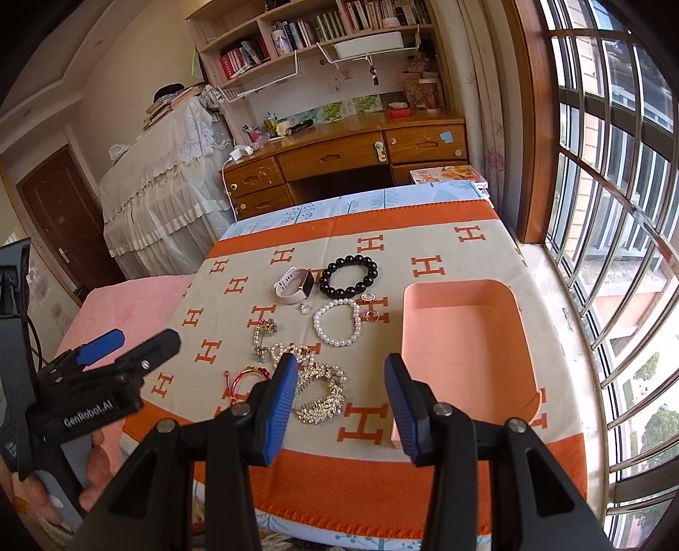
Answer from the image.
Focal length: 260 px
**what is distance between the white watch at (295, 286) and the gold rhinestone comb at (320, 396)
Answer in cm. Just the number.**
20.1

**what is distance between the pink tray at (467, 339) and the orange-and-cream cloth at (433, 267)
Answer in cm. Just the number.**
13.3

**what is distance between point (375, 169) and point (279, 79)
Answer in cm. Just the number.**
72.9

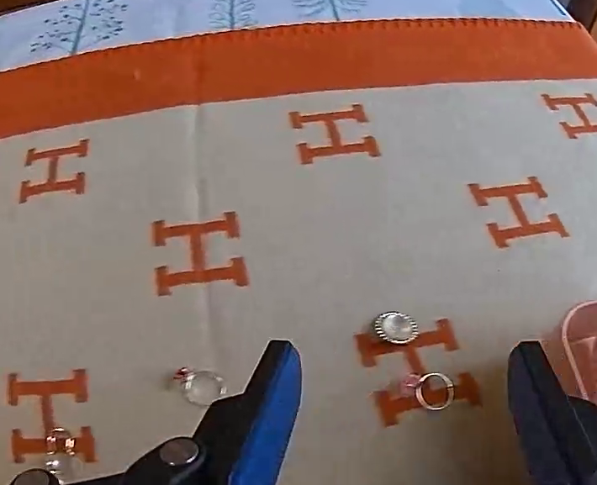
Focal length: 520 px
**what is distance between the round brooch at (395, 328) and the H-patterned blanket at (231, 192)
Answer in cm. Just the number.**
11.5

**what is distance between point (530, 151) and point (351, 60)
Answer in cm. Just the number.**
13.7

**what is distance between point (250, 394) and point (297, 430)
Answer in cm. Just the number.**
11.9

